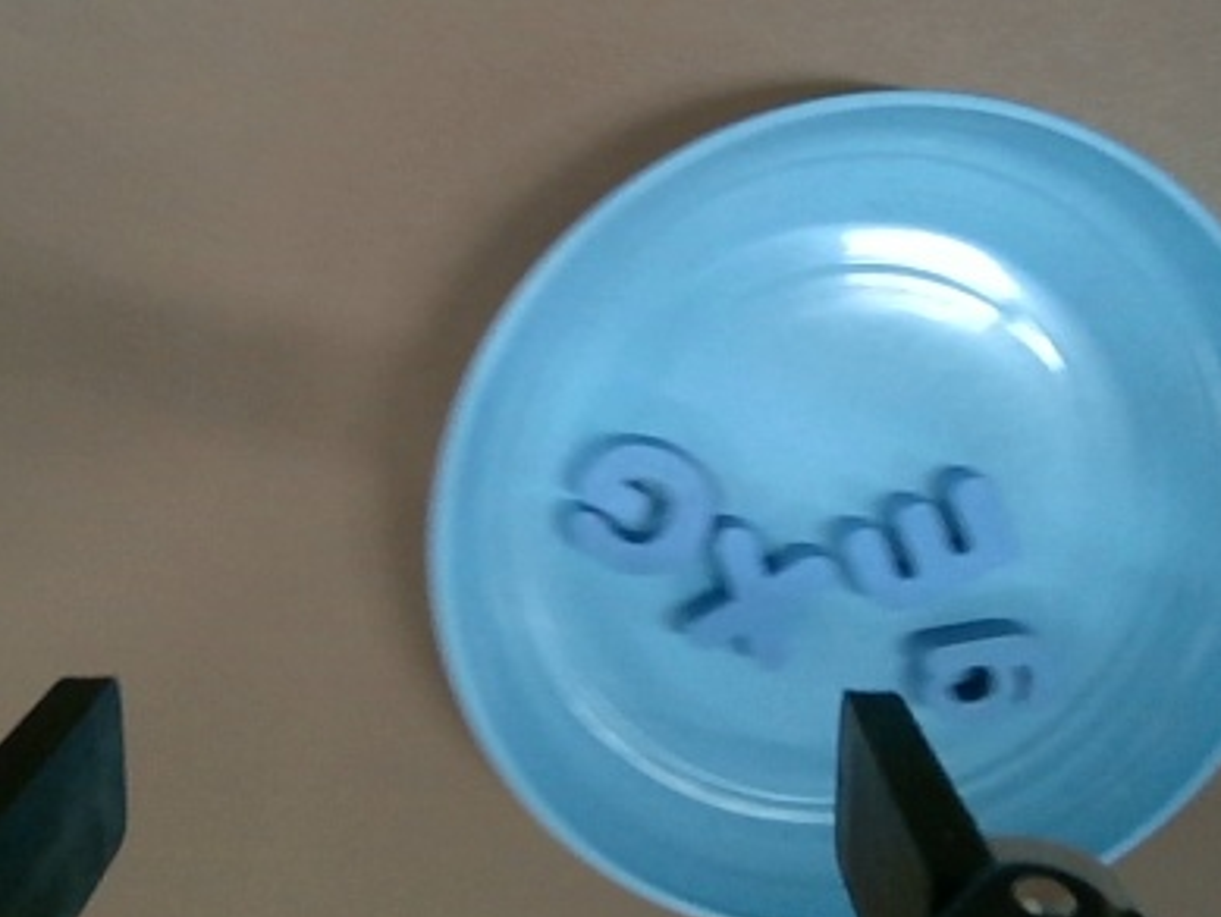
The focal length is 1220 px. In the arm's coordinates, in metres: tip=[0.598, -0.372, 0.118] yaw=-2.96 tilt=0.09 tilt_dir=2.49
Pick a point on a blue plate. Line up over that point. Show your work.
Blue plate: pixel (902, 390)
Where the gripper would land: (483, 497)
Offset right in the picture ≈ 0.098 m
Offset up in the picture ≈ 0.018 m
Picture right, in the arm's axes = (cos(yaw), sin(yaw)) = (cos(-2.96), sin(-2.96)) = (-0.984, -0.181)
Picture up, in the arm's axes = (-sin(yaw), cos(yaw)) = (0.181, -0.984)
Move = offset right × picture right + offset up × picture up = 0.098 × (-0.984, -0.181) + 0.018 × (0.181, -0.984) = (-0.093, -0.035) m
Target = tip + move = (0.598, -0.372) + (-0.093, -0.035) = (0.505, -0.407) m
Length of the move = √((-0.093)² + (-0.035)²) = 0.099 m
Lined up before the move (within 0.02 m)? 0.099 ≥ 0.02, so no
